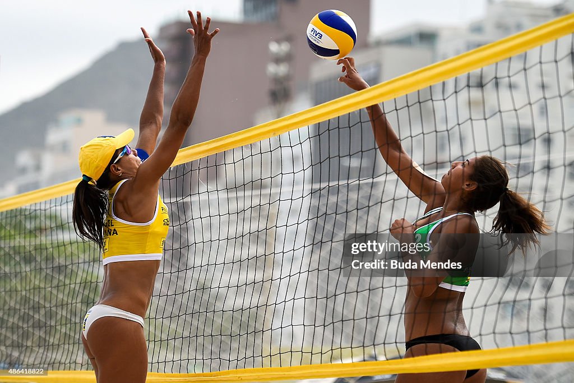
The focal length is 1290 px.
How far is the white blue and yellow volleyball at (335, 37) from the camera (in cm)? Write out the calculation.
Edge pixels: (306, 34), (357, 34)
Real size: about 30.3 cm
Size in the image = 357 - 306 = 51 px
Depth = focal length * real size / size in the image = 1290 * 30.3 / 51 = 766.4 cm
